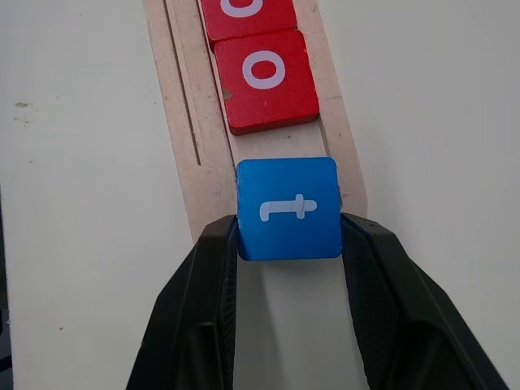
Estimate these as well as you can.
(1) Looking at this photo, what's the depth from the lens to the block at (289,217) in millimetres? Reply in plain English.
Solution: About 92 mm from the camera.
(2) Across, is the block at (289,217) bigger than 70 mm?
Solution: No
